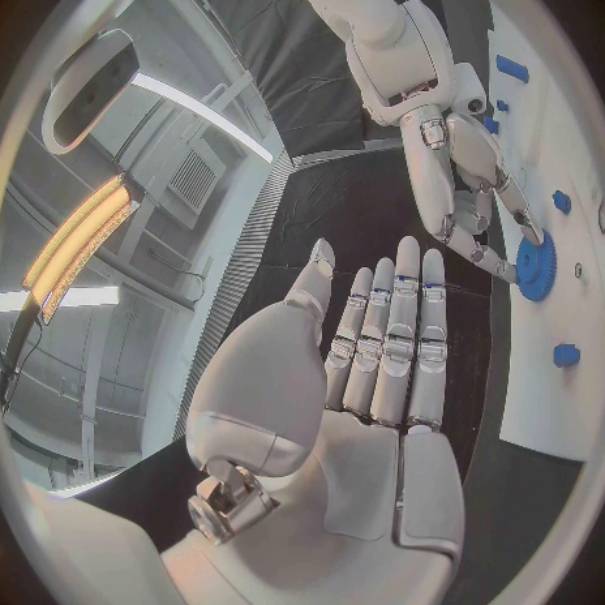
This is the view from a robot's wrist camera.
If you stretched a string from pixel (x=280, y=184) straight to pixel (x=228, y=150), how long would it be? A rough figure will do.
=> Somewhere around 150cm.
please estimate depth for pixel (x=376, y=214)
A rough figure will do.
=> The depth is 83cm.
Need the closer of pixel (x=280, y=184) and pixel (x=286, y=254) to the camera.
=> Looks like pixel (x=286, y=254).
If you measured from the camera, would pixel (x=185, y=279) or pixel (x=197, y=339) be closer?
=> Pretty sure it's pixel (x=197, y=339).
